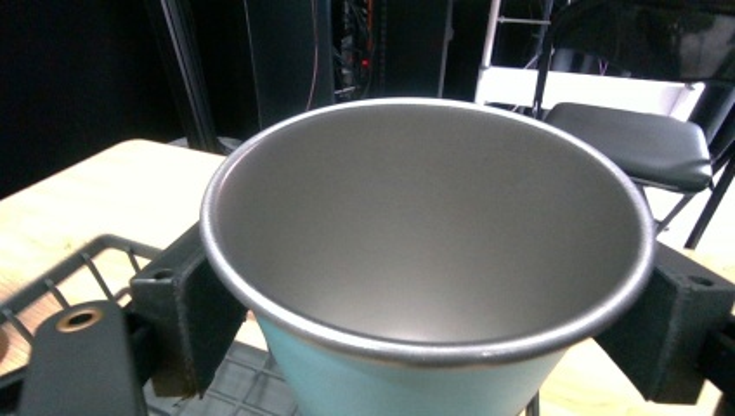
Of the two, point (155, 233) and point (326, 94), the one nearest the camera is point (155, 233).
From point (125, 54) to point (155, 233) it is 1.14 m.
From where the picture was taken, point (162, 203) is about 0.41 m away.
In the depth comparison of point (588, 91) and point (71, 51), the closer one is point (71, 51).
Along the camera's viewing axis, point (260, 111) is 1.37 m out.
